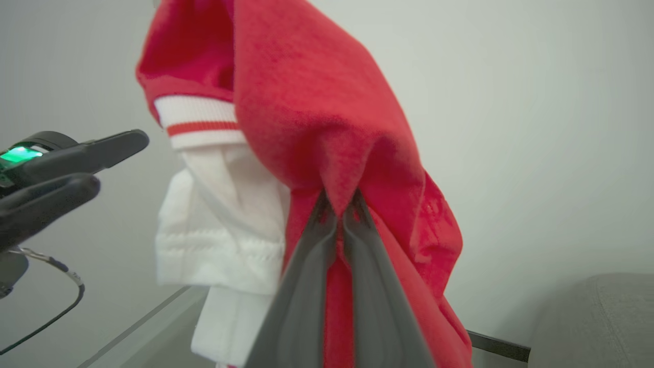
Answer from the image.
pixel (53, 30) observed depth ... 45.3cm
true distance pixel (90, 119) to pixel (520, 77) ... 81.1cm
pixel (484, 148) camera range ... 42.0cm
